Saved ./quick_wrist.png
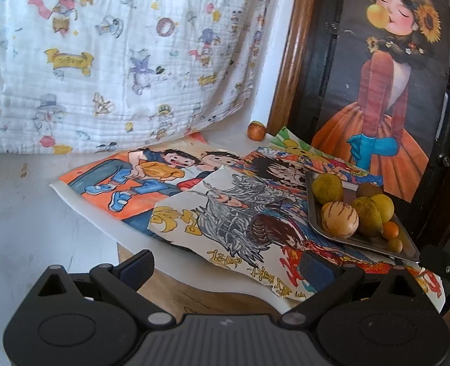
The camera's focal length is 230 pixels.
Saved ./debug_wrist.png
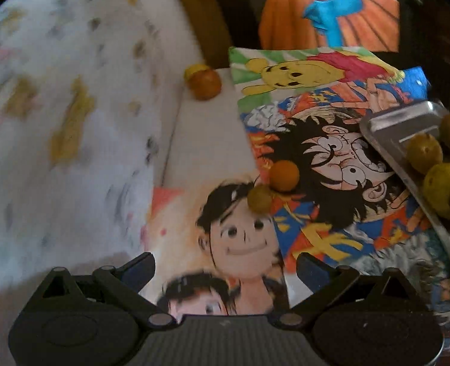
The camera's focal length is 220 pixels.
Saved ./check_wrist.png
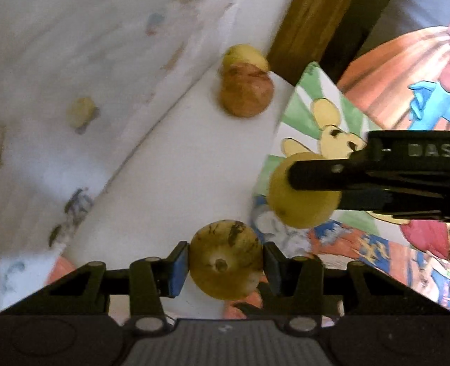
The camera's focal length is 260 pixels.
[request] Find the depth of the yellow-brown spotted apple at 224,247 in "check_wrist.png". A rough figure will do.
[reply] I'd estimate 5 inches.
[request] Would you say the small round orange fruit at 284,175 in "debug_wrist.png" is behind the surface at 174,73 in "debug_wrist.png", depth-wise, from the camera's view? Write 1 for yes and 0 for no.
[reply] 0
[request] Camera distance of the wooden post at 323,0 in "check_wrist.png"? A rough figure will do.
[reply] Looks like 11 inches.
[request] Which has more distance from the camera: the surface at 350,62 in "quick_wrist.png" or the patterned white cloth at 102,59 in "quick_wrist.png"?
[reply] Probably the surface at 350,62 in "quick_wrist.png".
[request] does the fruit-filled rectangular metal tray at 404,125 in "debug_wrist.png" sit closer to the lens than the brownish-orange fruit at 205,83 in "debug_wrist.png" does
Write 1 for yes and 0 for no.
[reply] 1
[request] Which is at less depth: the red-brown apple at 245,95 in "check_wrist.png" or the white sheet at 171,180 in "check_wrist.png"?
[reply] That would be the white sheet.
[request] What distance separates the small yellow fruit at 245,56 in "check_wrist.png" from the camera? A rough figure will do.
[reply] It's roughly 12 inches from the lens.
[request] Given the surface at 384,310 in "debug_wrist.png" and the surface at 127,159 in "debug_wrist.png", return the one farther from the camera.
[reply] The surface at 127,159 in "debug_wrist.png" is the more distant one.
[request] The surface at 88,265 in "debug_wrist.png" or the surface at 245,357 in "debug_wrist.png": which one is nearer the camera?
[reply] It looks like the surface at 245,357 in "debug_wrist.png" is nearer.
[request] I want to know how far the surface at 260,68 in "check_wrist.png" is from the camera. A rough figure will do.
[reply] 12 inches from the camera.
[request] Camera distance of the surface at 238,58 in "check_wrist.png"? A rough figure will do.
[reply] 12 inches, roughly.
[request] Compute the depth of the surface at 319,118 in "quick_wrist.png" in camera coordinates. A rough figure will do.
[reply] I'd say 37 inches.
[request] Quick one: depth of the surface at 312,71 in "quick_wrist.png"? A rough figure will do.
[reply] Estimated at 35 inches.
